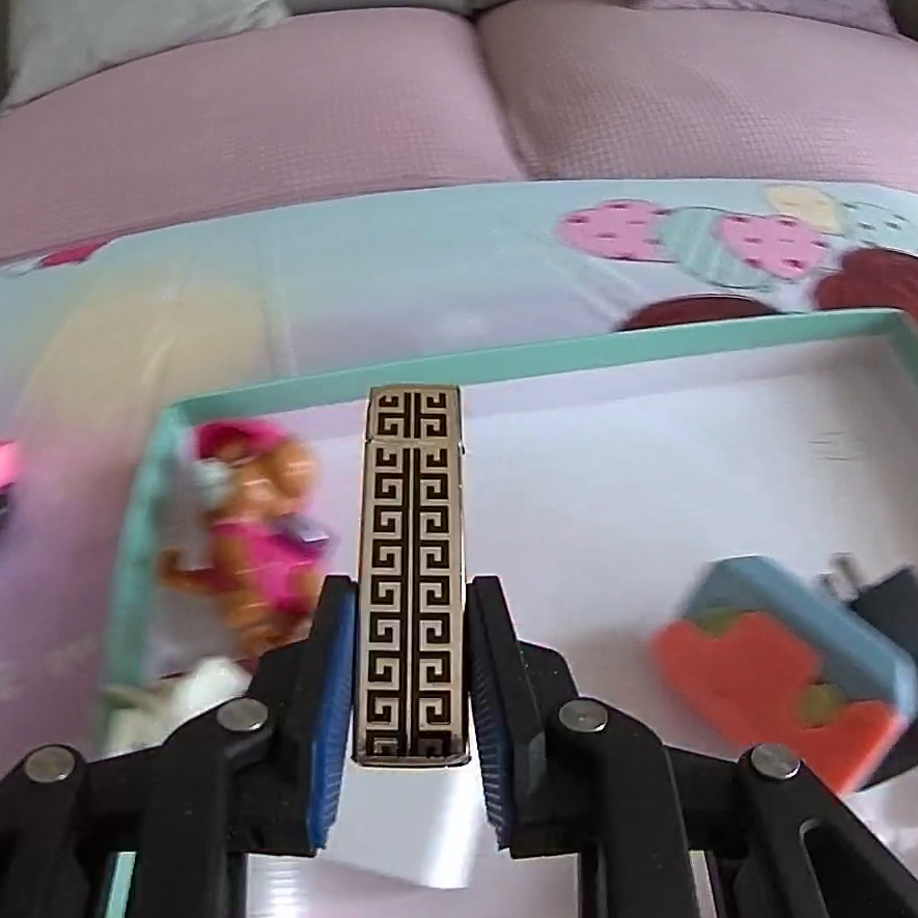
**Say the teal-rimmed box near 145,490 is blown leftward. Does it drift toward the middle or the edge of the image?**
the edge

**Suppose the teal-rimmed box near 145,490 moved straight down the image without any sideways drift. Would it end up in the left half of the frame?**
yes

